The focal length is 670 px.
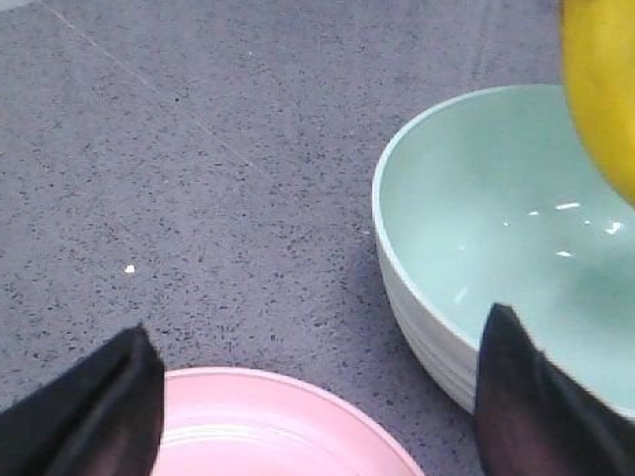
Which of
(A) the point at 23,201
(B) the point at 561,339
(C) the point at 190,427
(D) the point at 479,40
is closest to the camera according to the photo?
(C) the point at 190,427

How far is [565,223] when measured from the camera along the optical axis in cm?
36.6

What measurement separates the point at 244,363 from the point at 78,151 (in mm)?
208

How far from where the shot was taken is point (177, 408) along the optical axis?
0.964ft

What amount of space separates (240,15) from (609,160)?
0.420 m

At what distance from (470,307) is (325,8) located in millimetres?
373

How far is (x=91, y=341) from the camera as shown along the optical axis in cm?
34.0

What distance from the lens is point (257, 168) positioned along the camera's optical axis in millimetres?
442

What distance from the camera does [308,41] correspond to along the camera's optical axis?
56.7cm

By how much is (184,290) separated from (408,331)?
145mm

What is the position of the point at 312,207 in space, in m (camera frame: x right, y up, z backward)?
(-0.003, 0.019, -0.415)

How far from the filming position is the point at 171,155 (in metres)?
0.450

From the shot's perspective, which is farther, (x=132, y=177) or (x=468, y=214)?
(x=132, y=177)

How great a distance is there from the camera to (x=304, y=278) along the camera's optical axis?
1.220ft

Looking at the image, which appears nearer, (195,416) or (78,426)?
(78,426)

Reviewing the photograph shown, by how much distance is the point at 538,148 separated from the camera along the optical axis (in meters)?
0.358

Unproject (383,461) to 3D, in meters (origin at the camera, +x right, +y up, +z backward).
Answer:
(0.027, -0.091, -0.274)

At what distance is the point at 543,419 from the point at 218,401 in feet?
0.729

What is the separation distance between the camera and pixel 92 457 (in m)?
0.086

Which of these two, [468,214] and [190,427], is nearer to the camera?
[190,427]

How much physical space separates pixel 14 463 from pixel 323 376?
260 mm

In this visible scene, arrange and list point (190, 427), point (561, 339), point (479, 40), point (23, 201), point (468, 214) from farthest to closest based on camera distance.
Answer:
point (479, 40) > point (23, 201) > point (468, 214) > point (561, 339) > point (190, 427)

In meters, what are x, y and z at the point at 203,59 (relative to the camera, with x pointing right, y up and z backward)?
(-0.092, 0.144, -0.542)
